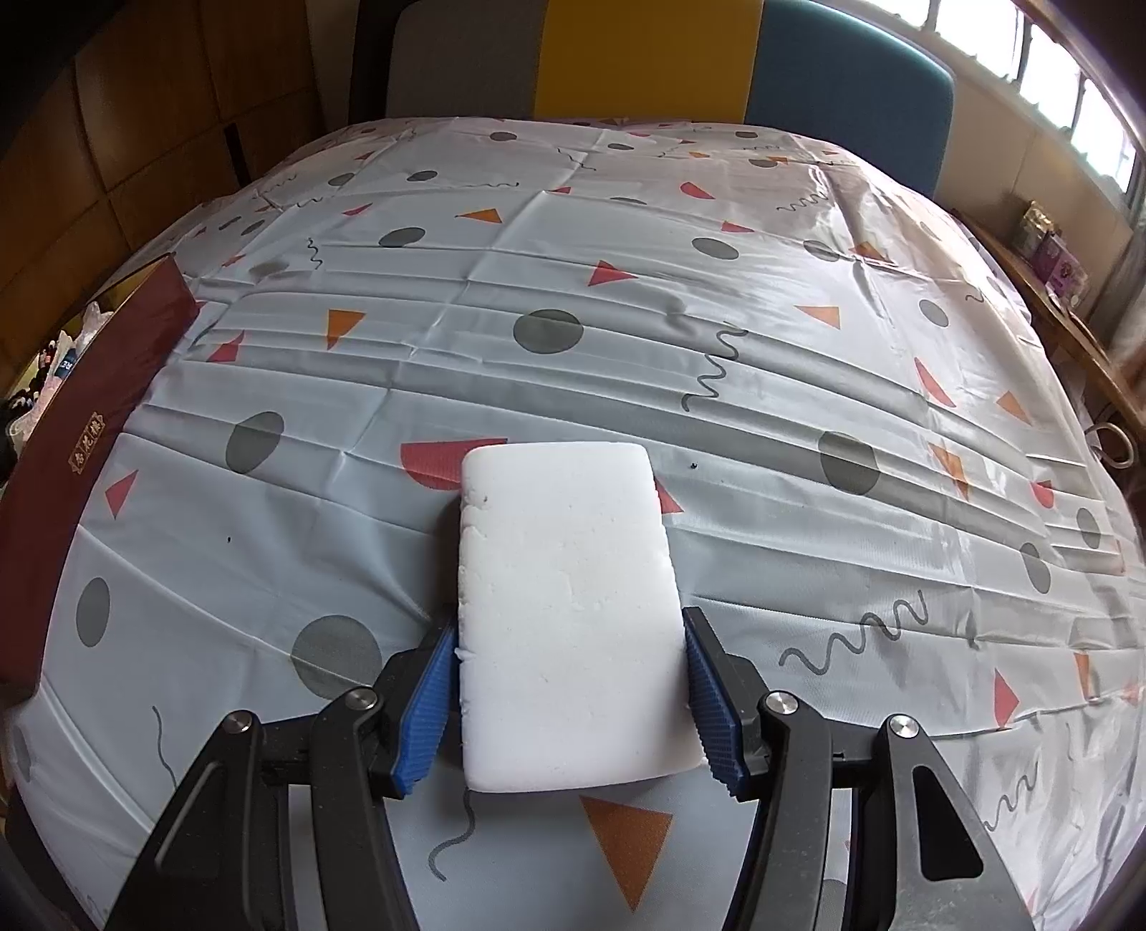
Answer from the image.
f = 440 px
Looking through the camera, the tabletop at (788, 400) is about 0.168 metres away.
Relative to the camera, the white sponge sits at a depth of 0.105 metres.
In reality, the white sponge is 0.056 metres wide.
